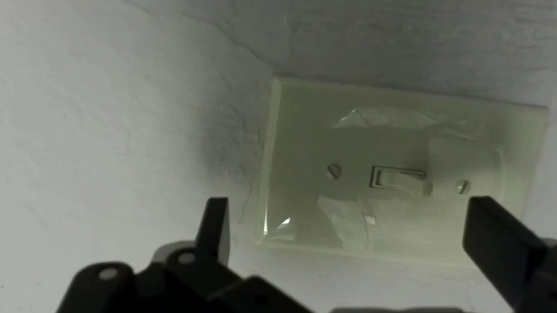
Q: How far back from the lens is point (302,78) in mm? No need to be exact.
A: That's 195 millimetres.
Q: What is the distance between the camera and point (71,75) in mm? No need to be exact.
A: About 191 millimetres from the camera.
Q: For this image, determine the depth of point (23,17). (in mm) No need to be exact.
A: The camera is 186 millimetres from point (23,17).
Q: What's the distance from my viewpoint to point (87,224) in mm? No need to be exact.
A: The camera is 205 millimetres from point (87,224).
